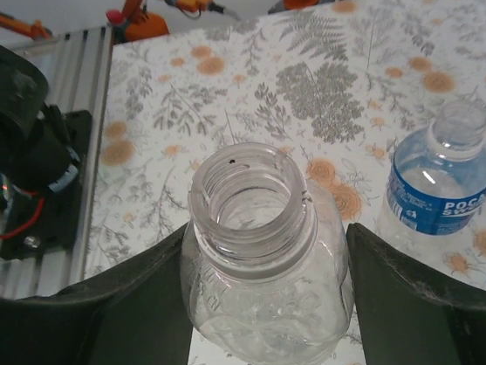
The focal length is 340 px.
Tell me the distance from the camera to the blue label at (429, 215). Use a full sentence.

As far as I can tell, the blue label at (429, 215) is 223 mm from the camera.

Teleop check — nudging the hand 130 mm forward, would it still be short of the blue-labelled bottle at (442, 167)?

No

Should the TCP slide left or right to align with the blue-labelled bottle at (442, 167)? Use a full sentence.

Compared with the jaws, the blue-labelled bottle at (442, 167) is off to the right.

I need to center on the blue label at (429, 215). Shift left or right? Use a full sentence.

Relative to my fingers, the blue label at (429, 215) is on my right.

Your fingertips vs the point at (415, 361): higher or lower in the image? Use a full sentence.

In the image, the fingertips appear higher than the point at (415, 361).

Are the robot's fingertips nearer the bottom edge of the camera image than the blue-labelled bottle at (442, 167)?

Yes.

